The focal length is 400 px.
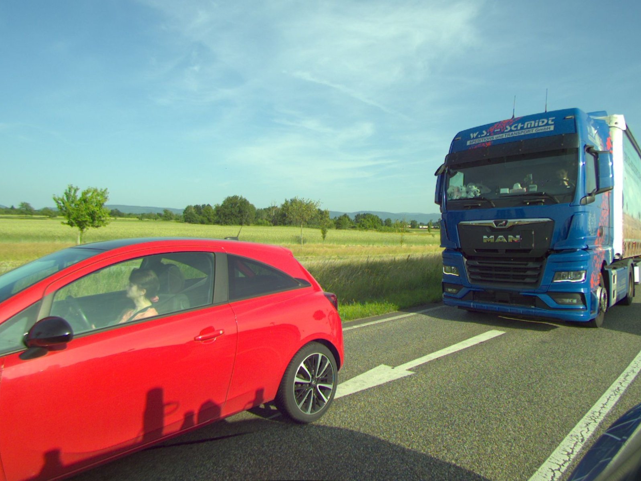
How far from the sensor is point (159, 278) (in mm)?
2780

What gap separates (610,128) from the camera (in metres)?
8.42

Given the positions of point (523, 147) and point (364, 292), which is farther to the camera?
point (364, 292)

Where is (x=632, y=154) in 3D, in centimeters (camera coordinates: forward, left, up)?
(941, -703, 188)

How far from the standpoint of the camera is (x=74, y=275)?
7.00ft

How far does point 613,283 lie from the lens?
785cm

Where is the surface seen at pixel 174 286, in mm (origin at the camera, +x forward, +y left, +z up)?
(3848, 1447, -438)

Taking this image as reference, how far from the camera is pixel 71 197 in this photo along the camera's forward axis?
939 inches

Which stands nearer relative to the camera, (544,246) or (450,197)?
(544,246)

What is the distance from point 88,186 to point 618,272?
85.4 feet

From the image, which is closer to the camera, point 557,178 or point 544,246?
point 544,246

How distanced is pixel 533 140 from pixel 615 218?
284 centimetres

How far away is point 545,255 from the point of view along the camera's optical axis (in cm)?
690

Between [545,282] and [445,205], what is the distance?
2.17 meters

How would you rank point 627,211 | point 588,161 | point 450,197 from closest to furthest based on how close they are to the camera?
point 588,161 → point 450,197 → point 627,211

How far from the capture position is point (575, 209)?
648 cm

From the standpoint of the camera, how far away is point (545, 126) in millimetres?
7084

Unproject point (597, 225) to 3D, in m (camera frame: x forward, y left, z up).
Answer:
(6.82, -4.54, 0.23)

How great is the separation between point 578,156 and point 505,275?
2158mm

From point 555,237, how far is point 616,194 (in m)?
2.70

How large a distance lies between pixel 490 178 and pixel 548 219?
7.01 feet

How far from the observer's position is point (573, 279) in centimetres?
654

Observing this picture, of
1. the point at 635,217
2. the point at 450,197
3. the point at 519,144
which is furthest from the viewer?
the point at 635,217
